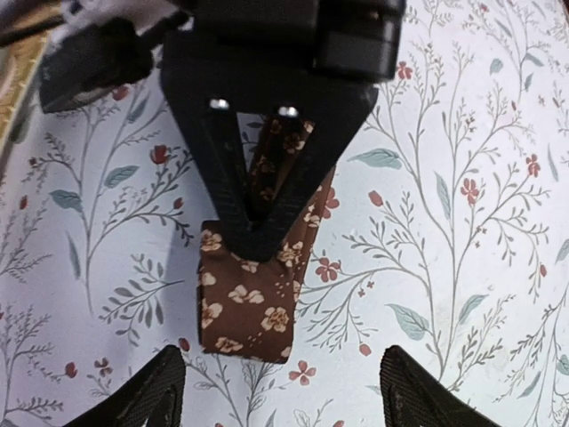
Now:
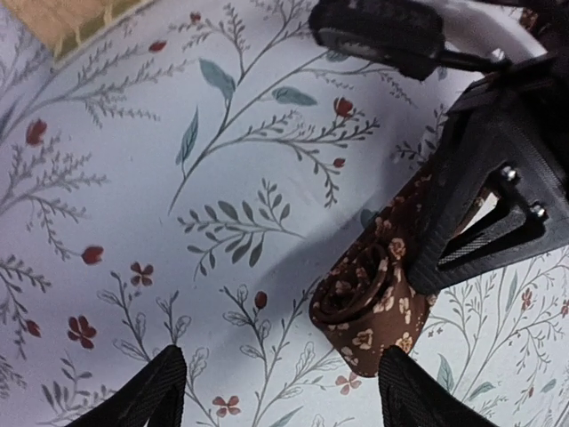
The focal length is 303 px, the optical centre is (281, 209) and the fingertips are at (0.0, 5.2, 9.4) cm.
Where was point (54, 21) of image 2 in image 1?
out of view
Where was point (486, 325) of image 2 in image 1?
[430, 246]
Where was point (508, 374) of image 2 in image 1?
[496, 274]
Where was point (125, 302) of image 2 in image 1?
[106, 391]
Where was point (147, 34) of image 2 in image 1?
[13, 197]
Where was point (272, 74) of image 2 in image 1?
[98, 168]
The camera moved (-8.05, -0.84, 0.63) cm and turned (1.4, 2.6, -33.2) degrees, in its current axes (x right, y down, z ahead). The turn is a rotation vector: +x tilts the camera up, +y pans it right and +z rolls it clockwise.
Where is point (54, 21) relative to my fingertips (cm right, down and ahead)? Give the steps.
Same point in image 1: out of view, so can't triangulate
Estimated depth ≈ 10.2 cm
Right of the camera ≈ -11.4 cm
Down from the camera ≈ -9.4 cm
Offset = (right, down, depth) − fingertips = (-11.4, -9.4, 10.2) − (0.0, 5.2, 9.4) = (-11.4, -14.6, 0.8) cm
Would the fingertips close on that exact spot? no
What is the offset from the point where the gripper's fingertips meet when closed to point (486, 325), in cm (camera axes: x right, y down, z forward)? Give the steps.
Same point in image 1: (430, 246)
Lens distortion: too large to triangulate
Estimated depth ≈ 15.5 cm
Right of the camera ≈ 13.2 cm
Down from the camera ≈ 7.5 cm
Offset = (right, down, depth) − fingertips = (13.2, 7.5, 15.5) − (0.0, 5.2, 9.4) = (13.2, 2.3, 6.1) cm
Would the fingertips close on that exact spot? no
